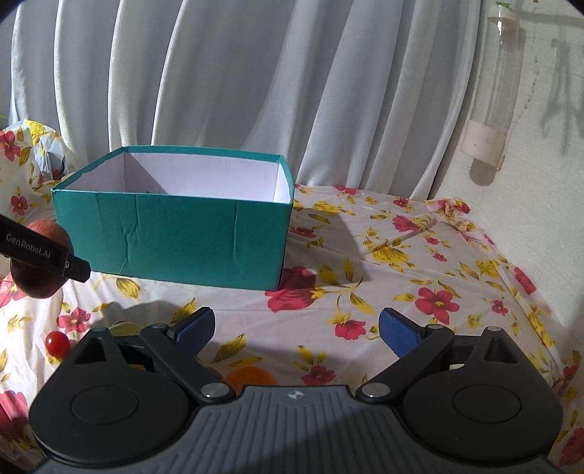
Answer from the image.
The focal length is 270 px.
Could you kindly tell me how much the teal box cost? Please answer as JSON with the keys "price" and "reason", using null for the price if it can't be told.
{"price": null, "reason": "The photo doesn't show what the box cost, so I can't tell."}
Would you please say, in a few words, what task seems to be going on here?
Apparently picking up round, fruit-like items
I'm trying to figure out if the spot at (225, 17) or the orange fruit at (252, 376) is closer to the camera. Which?
The orange fruit at (252, 376) is nearer the lens.
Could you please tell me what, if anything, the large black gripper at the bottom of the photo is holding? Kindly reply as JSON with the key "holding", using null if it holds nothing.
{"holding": null}
